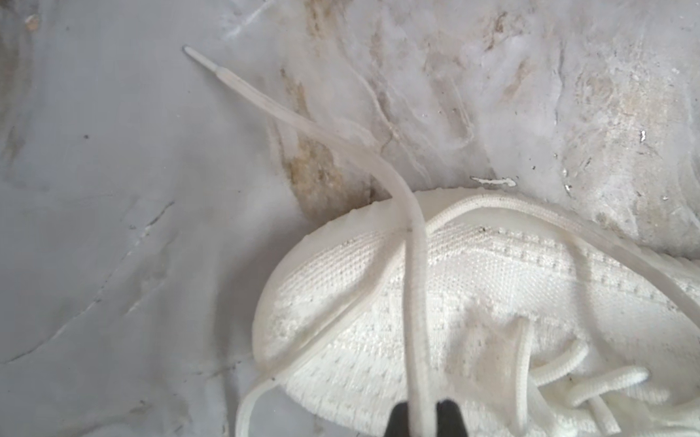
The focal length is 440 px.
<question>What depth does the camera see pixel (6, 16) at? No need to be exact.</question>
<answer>Depth: 174 millimeters.</answer>
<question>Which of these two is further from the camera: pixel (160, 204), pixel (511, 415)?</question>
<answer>Pixel (160, 204), by depth.</answer>
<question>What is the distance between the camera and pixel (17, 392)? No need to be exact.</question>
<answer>Estimated at 197 millimeters.</answer>
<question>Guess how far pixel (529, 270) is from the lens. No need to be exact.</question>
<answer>Approximately 149 millimeters.</answer>
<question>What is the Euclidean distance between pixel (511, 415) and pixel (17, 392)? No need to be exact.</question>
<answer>About 185 millimeters apart.</answer>
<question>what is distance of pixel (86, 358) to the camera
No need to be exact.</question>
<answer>Its depth is about 193 millimeters.</answer>
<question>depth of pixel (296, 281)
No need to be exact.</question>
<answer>It's about 156 millimeters away.</answer>
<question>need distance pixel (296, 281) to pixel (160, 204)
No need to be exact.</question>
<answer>About 64 millimeters apart.</answer>
